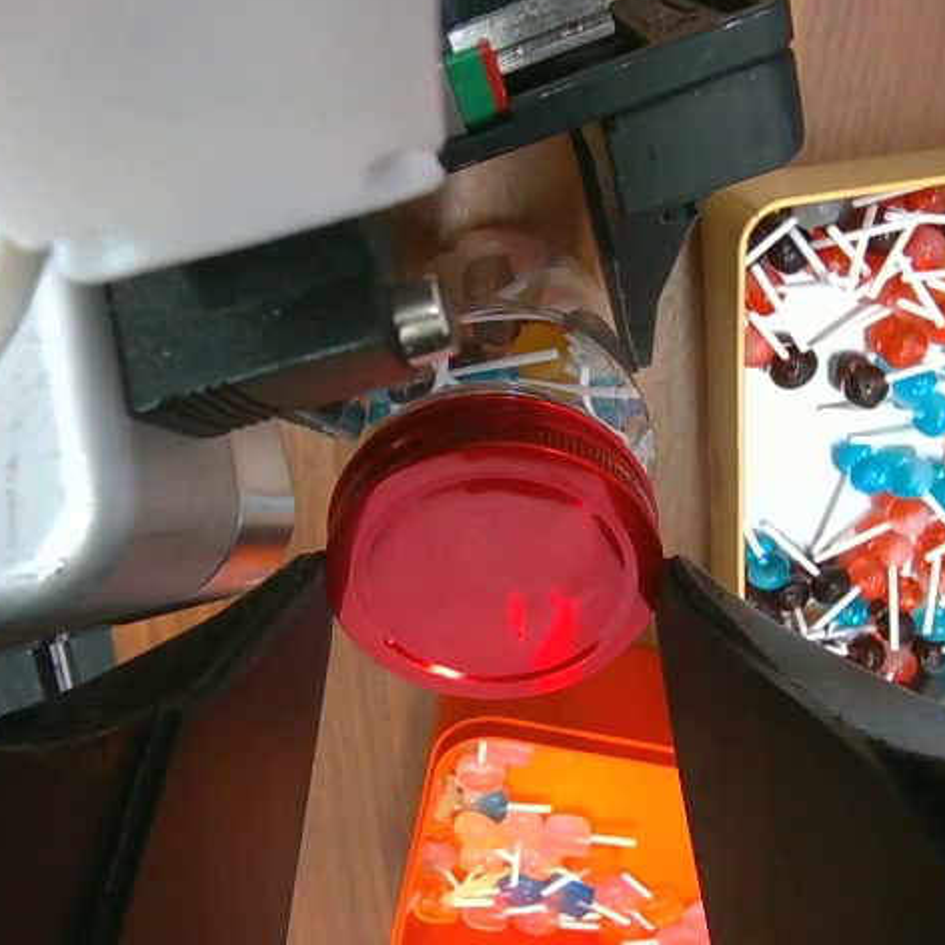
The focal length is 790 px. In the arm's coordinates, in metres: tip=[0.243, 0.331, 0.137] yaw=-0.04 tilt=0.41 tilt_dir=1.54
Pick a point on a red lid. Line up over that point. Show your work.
Red lid: pixel (491, 561)
Where the gripper would land: (495, 571)
Offset right in the picture ~ 0.000 m
Offset up in the picture ~ 0.009 m
Picture right, in the arm's axes = (cos(yaw), sin(yaw)) = (cos(-0.04), sin(-0.04)) = (0.999, -0.040)
Picture up, in the arm's axes = (-sin(yaw), cos(yaw)) = (0.040, 0.999)
Move = offset right * picture right + offset up * picture up = 0.000 * (0.999, -0.040) + 0.009 * (0.040, 0.999) = (0.000, 0.009) m
Goal = tip + move = (0.243, 0.331) + (0.000, 0.009) = (0.243, 0.340) m
Distance to move = sqrt(0.000**2 + 0.009**2) = 0.009 m
Lined up to begin with (within 0.02 m)? 0.009 < 0.02, so yes
